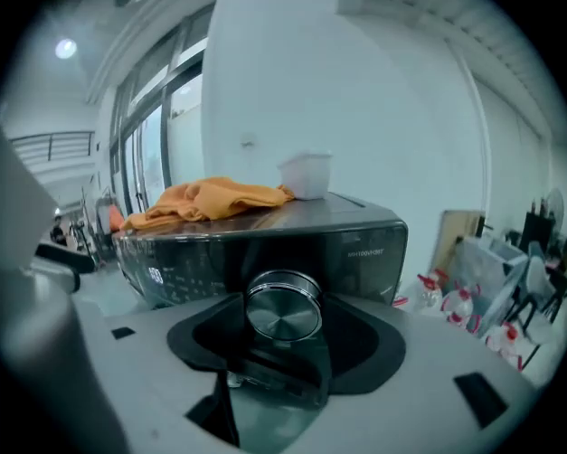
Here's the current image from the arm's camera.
Prompt: What is the Euclidean distance between the silver dial at (283, 308) and point (353, 164)? Round it.
Response: 0.84 m

Prompt: What distance separates point (345, 235) from the camera? Round it.
Response: 0.09 m

Prompt: The silver dial at (283, 308) is how far from the camera? Round it.
Response: 0.09 m

Prompt: is the camera less than 0.2 m away from point (313, 332)
Yes or no?
Response: yes

Prompt: Now determine: point (176, 230) or point (353, 164), which is farther from the camera?
Response: point (353, 164)

